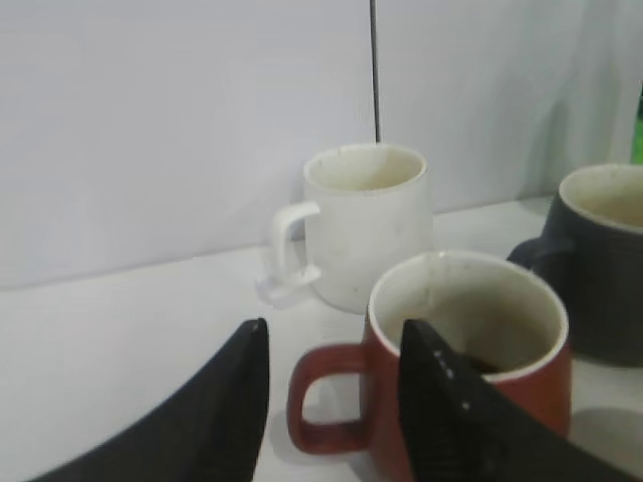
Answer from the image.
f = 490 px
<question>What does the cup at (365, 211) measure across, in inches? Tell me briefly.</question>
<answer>To fit around the cup at (365, 211), the fingers should spread 4.3 inches.</answer>
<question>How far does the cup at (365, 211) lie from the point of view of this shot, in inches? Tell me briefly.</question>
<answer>The cup at (365, 211) is at a depth of 11.6 inches.</answer>
